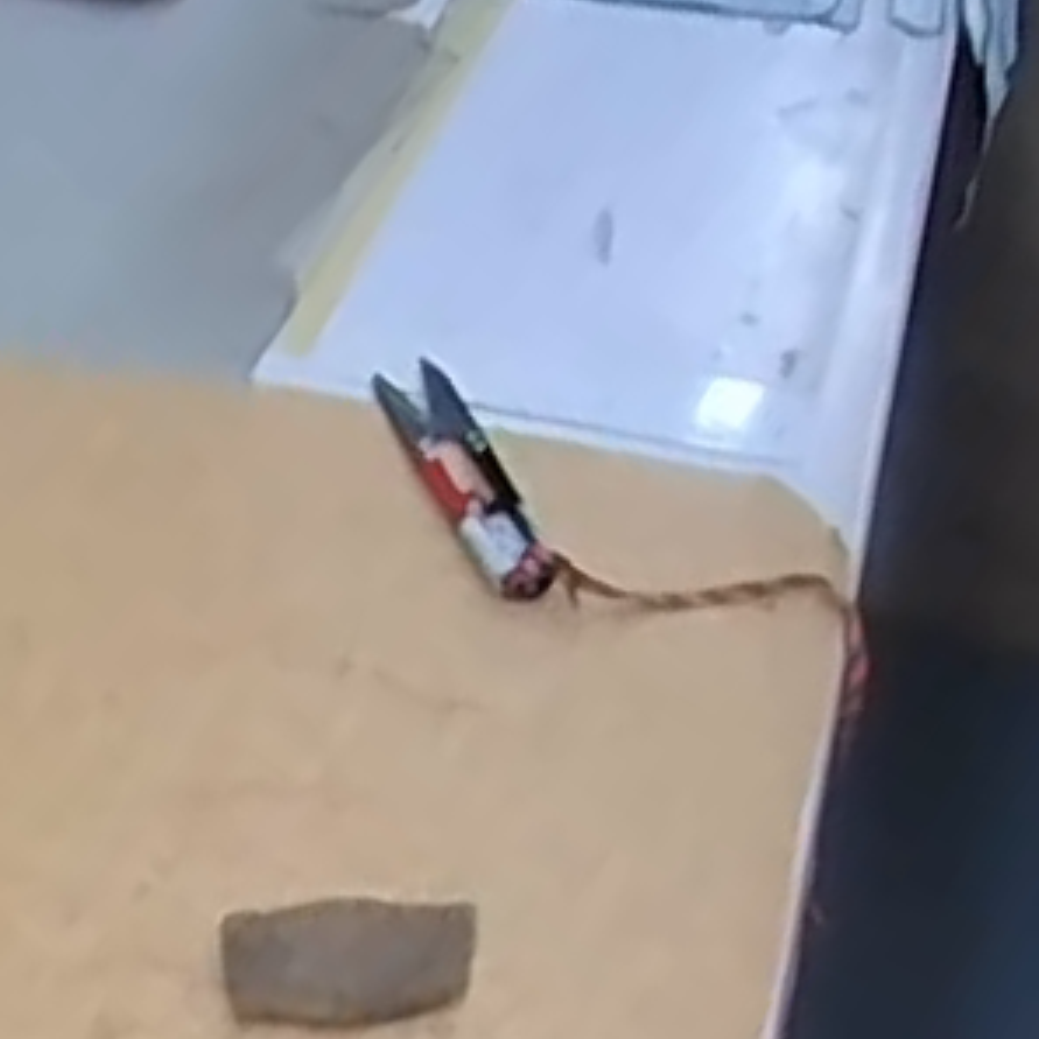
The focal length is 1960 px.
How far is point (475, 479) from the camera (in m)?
0.55
